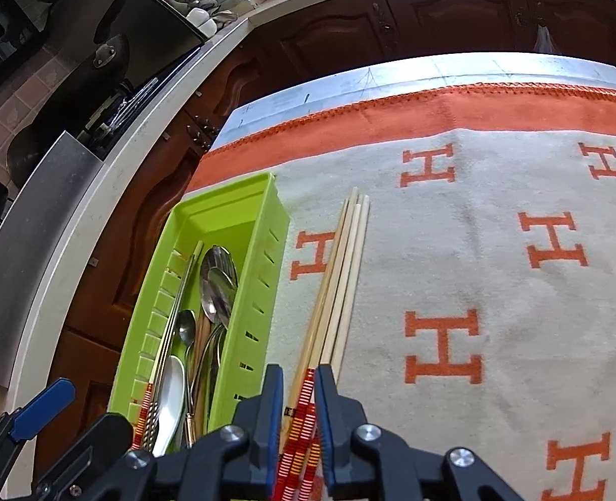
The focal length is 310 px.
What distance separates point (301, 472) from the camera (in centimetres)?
14.5

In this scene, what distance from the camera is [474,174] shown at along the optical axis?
21.4cm

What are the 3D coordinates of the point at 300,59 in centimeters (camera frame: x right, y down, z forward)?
(-1.5, -54.2, 74.8)

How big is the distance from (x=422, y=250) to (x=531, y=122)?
185 millimetres

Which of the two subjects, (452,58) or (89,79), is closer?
(452,58)

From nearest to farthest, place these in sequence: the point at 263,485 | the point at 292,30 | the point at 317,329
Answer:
the point at 263,485
the point at 317,329
the point at 292,30

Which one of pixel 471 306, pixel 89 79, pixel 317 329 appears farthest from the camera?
pixel 89 79

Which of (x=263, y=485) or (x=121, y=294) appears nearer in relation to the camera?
(x=263, y=485)

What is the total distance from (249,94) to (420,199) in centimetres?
60.7

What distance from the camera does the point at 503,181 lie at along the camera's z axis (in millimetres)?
199

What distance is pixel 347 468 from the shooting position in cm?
6.4

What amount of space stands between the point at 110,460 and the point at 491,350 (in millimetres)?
197

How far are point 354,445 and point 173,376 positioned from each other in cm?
20.6

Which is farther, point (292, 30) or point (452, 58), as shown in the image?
point (292, 30)

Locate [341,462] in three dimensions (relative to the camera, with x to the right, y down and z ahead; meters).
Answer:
(0.009, 0.054, 0.065)

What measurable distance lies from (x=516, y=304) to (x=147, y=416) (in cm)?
28.1

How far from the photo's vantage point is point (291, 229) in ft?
0.863

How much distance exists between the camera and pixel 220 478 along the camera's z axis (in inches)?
2.18

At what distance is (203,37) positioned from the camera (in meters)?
0.638

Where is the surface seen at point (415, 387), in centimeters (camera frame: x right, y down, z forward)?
(6.2, 7.5, 15.4)

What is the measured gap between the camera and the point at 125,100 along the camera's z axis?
572 millimetres

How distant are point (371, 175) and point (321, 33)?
2.148 ft

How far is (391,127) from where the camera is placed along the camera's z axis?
0.285m
